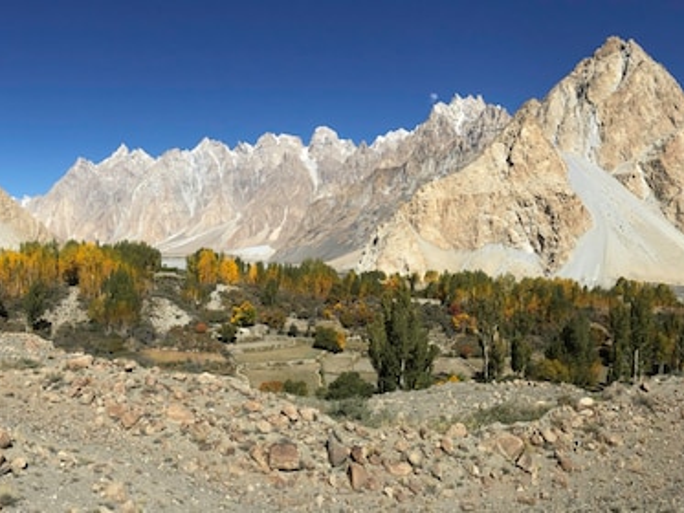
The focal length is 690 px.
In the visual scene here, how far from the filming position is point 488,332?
47.6 meters

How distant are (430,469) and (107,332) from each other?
135 ft

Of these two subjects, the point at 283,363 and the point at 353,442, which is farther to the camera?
the point at 283,363

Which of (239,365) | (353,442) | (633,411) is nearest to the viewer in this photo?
(353,442)

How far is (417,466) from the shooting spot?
1384cm

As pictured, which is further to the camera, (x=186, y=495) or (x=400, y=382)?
(x=400, y=382)

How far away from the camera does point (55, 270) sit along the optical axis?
226 feet

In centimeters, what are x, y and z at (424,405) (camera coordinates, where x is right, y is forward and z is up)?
(239, 2024, -436)

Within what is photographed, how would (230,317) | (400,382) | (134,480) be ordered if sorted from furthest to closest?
(230,317) → (400,382) → (134,480)

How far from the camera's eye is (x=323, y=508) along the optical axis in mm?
12216

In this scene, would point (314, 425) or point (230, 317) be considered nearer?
point (314, 425)

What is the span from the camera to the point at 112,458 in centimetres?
1186

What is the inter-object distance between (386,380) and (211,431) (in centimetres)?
2056

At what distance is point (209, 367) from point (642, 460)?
27697 millimetres

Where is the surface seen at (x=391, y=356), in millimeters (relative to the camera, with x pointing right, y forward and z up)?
(2337, 33083, -4776)

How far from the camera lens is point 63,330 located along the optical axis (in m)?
49.6

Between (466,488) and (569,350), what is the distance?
34632 millimetres

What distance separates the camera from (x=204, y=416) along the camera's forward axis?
1404 cm

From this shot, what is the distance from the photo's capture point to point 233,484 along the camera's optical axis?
12.3 m

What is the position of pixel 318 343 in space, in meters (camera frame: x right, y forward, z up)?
(-1.93, 54.94, -6.95)

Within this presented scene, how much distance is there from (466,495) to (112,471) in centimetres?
666

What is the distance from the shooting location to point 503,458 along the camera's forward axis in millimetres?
14682

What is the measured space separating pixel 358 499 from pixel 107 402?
5.46 meters
